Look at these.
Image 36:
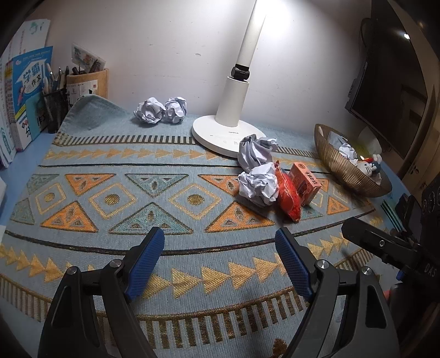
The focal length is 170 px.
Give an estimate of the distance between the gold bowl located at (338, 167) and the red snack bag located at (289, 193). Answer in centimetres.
18.7 centimetres

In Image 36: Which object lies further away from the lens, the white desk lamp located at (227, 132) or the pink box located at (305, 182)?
the white desk lamp

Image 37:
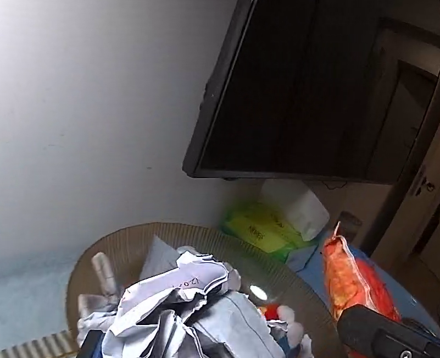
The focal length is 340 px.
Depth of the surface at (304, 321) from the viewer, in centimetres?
33.2 centimetres

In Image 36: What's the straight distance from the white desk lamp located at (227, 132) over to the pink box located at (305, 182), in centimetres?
17.3 centimetres

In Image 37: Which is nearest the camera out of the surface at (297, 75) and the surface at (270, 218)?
the surface at (297, 75)

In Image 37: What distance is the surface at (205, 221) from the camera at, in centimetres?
55.4 centimetres

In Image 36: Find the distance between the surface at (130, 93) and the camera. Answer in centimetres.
30.2 centimetres

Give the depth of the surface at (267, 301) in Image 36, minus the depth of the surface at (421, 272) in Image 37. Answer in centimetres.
-260.8 centimetres

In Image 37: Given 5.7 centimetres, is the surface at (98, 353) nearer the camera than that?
no

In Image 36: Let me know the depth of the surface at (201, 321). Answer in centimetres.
10.1 centimetres

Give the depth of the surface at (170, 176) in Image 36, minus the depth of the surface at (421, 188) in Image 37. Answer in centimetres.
-144.2 centimetres

